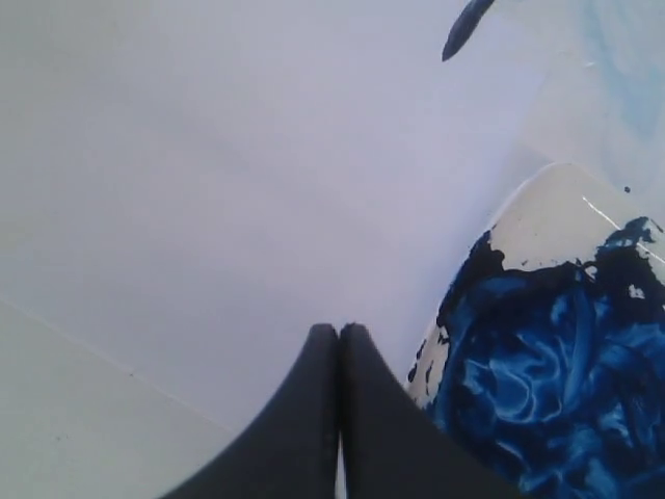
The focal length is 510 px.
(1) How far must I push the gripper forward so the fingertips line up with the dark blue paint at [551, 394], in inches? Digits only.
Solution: 4.5
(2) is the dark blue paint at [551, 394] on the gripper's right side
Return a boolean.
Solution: True
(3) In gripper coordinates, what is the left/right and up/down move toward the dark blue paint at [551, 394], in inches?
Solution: 4.3 to the right; 3.9 down
